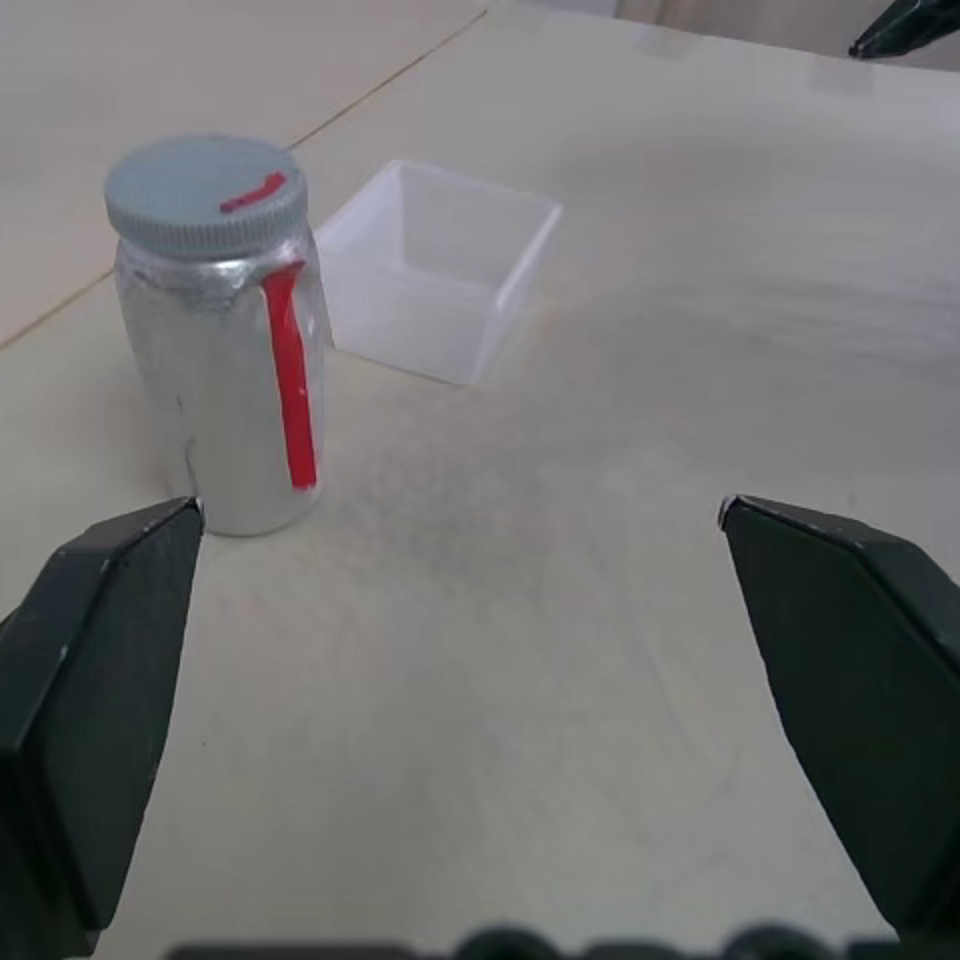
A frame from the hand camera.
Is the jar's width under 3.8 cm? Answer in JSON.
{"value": false}

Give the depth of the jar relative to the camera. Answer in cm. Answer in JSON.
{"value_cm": 18.3}

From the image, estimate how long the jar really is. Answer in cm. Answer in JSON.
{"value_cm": 11.4}

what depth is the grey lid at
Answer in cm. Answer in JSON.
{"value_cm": 18.8}

